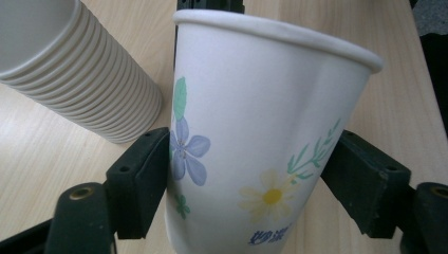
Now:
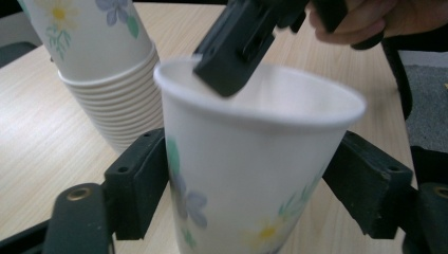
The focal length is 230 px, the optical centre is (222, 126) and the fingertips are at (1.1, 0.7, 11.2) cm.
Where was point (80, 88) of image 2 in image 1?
[14, 78]
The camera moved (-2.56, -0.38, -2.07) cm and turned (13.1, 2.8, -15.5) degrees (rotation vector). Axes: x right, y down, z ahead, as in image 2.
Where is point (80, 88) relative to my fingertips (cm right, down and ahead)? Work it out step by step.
In image 1: (14, 78)
Lens distortion: small
Without the rotation = (14, 78) rotated by (-13.1, -2.8, 15.5) degrees = (17, 75)
Disparity in x = 17 - 80 = -63 px
Pixels from centre = 17 - 222 = -205 px
Depth = (focal length * move right - pixels from centre * move ahead) / disparity = (230 * (-2.56) - (-205) * (-2.07)) / (-63) = (-588.8 - 424.35) / (-63) = -1013.15 / (-63) = 16.1 cm
Right of the camera = (x - centre x) * depth / focal length = (80 - 222) * 16.1 / 230 = -9.9 cm
Down from the camera = (y - centre y) * depth / focal length = (88 - 126) * 16.1 / 230 = -2.7 cm
Offset = (right, down, depth) - fingertips = (-9.9, -2.7, 16.1) - (1.1, 0.7, 11.2) = (-11.0, -3.4, 4.9) cm
Would the fingertips close on that exact spot? no
